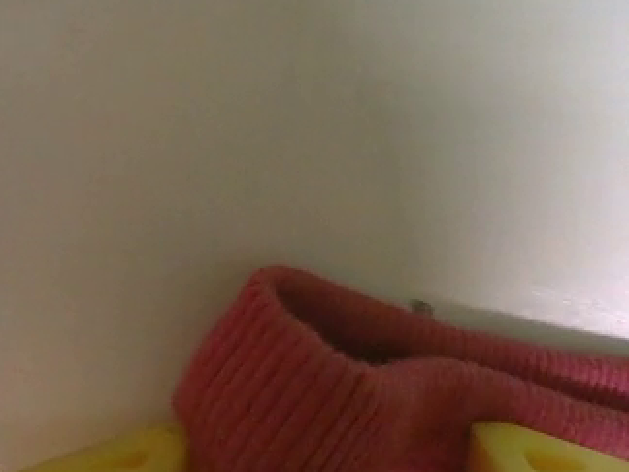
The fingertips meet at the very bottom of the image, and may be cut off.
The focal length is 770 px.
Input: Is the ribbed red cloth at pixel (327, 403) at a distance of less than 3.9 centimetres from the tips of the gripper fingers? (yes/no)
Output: yes
